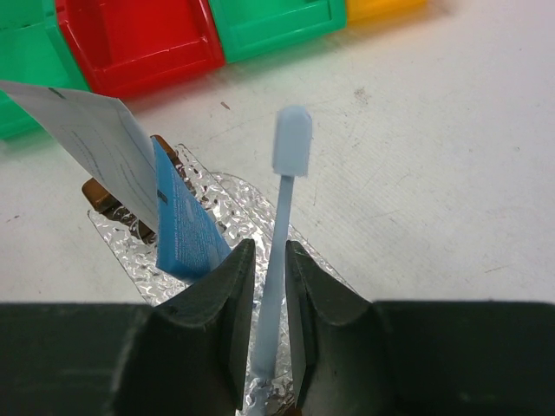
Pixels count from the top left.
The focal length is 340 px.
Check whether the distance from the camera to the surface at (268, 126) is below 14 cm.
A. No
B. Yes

A

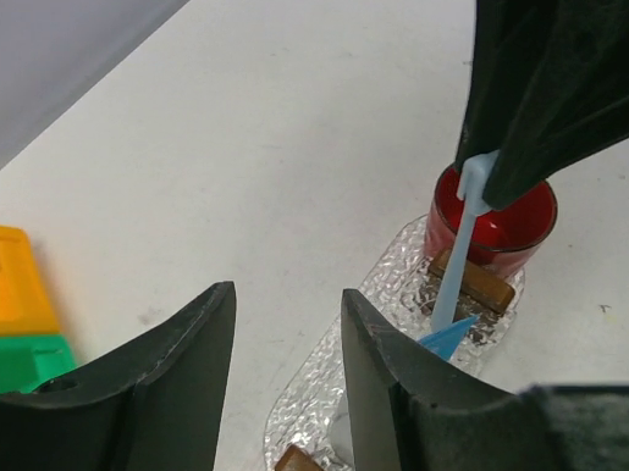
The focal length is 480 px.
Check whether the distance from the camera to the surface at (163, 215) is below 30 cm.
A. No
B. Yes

A

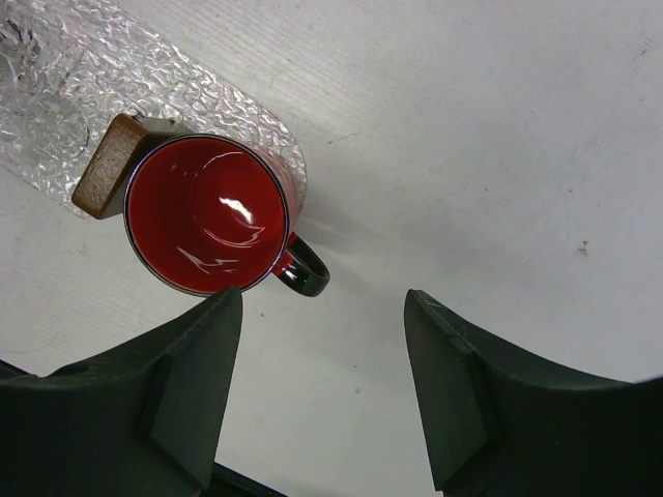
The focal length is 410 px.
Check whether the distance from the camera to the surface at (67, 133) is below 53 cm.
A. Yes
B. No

A

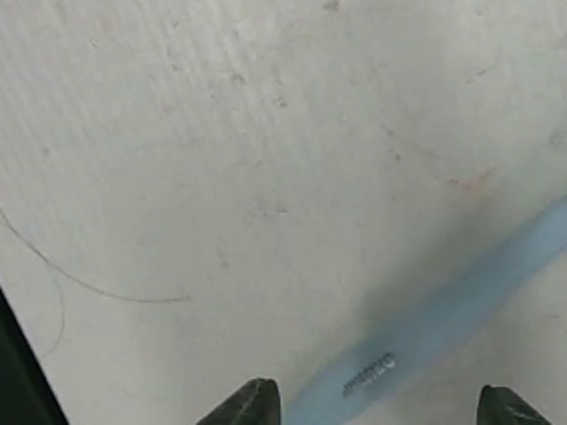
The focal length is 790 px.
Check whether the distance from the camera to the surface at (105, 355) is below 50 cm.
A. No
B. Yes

B

